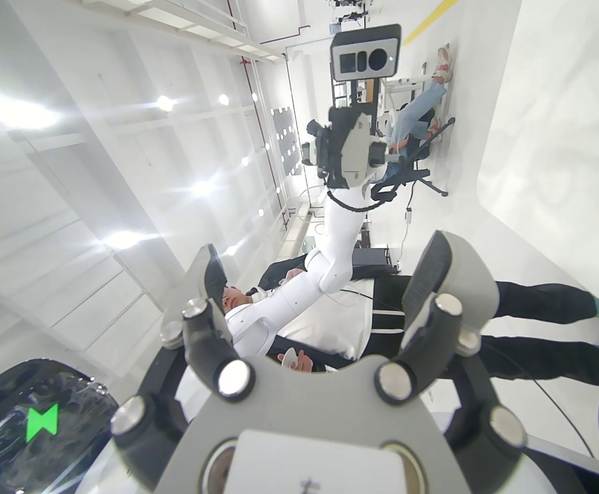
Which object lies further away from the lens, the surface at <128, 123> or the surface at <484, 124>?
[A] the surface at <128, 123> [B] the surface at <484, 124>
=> A
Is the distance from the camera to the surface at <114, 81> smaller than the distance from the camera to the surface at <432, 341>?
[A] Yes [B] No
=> B
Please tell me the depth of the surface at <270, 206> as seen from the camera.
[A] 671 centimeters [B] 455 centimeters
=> A
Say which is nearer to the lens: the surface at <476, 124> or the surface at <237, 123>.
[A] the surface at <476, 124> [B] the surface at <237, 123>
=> A
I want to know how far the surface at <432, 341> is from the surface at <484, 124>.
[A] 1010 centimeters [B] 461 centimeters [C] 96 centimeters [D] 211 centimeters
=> D
